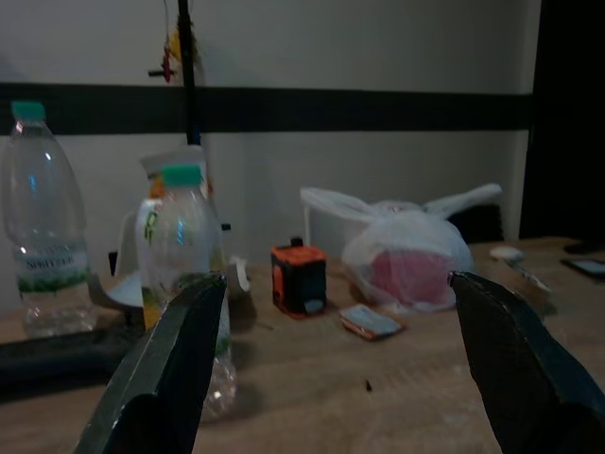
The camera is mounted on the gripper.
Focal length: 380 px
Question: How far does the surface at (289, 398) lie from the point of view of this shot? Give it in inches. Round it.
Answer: 14 in.

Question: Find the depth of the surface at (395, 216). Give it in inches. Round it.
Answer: 24 in.

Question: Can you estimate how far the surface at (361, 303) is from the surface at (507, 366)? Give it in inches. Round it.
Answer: 19 in.

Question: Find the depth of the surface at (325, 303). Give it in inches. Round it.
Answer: 21 in.

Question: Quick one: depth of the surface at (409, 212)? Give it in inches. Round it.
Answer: 24 in.

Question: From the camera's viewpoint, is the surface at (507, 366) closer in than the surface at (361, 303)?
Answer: Yes.

